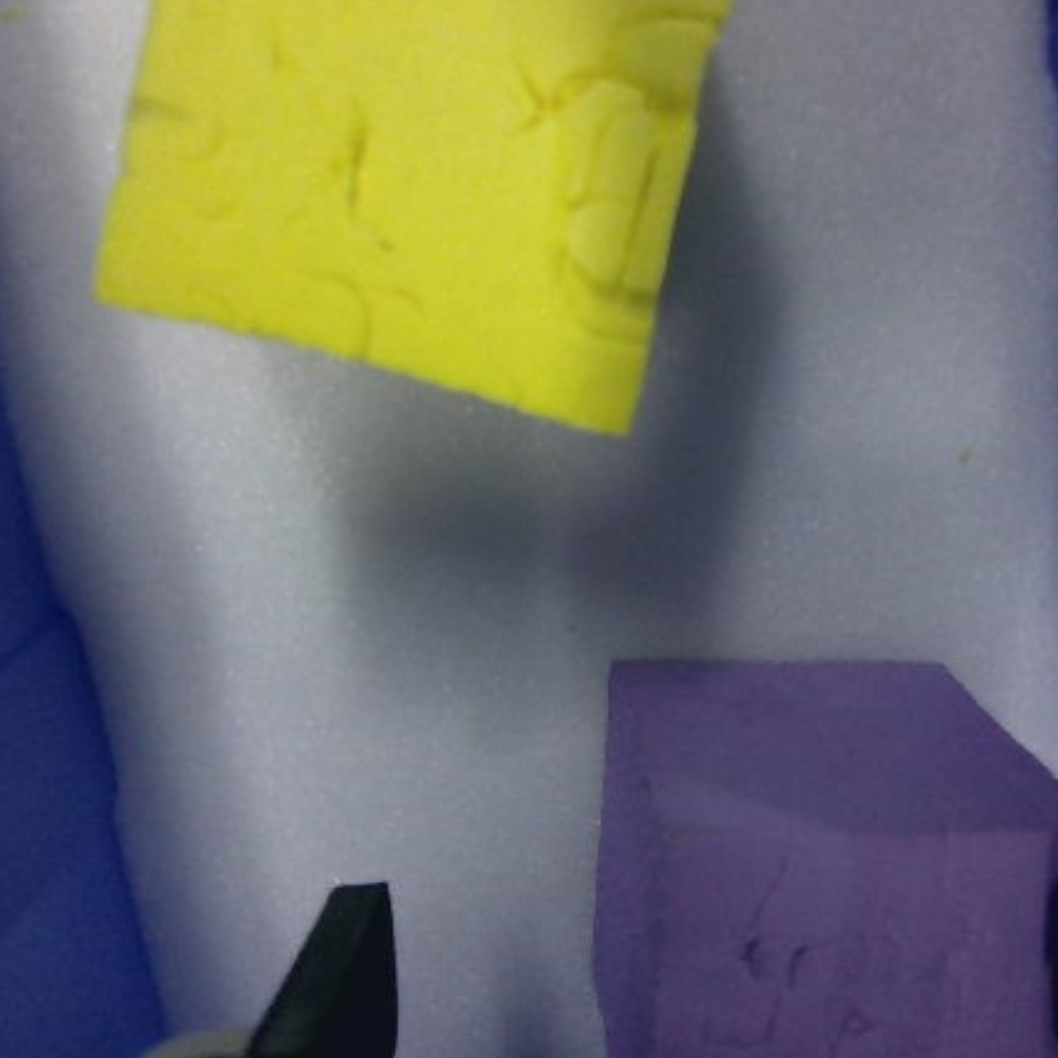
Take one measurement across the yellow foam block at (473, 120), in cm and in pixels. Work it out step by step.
True span ≈ 5.6 cm
Endpoints: (146, 40), (684, 172)
Span in the image = √((684 − 146)² + (172 − 40)²) = 554 px
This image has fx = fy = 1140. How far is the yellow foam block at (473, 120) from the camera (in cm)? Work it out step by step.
Depth = focal length × true span / span in the image = 1140 × 5.6 / 554 = 11.5 cm
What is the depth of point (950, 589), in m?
0.20
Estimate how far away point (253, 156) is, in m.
0.12
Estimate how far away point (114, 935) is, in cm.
19.1
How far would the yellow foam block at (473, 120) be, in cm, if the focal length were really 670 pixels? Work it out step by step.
Depth = focal length × true span / span in the image = 670 × 5.6 / 554 = 6.8 cm
